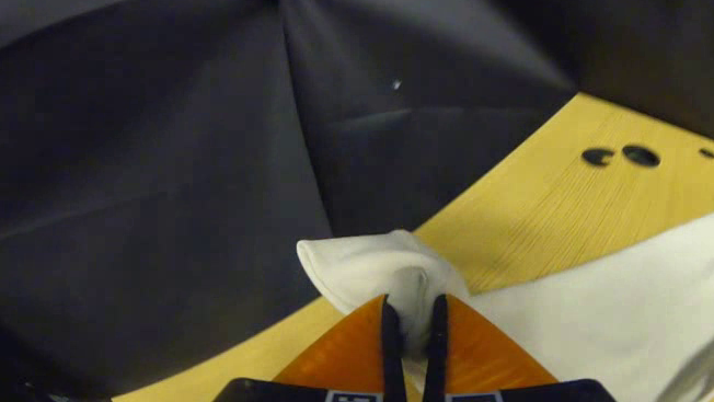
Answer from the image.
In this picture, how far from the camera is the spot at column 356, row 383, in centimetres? The depth is 8.5 centimetres.
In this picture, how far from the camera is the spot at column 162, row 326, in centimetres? The depth is 58.9 centimetres.
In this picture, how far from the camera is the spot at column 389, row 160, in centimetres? The depth is 59.2 centimetres.
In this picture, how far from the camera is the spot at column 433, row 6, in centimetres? The depth is 42.5 centimetres.
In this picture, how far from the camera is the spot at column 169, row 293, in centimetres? The depth is 56.8 centimetres.
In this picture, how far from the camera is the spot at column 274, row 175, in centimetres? The depth is 56.1 centimetres.
